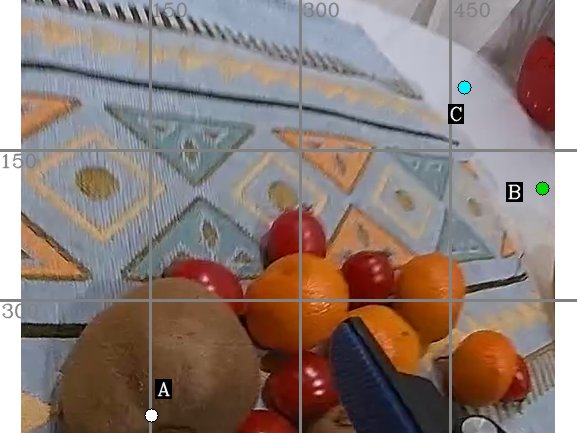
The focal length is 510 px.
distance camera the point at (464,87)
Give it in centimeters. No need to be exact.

About 63 cm.

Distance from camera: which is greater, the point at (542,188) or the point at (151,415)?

The point at (542,188).

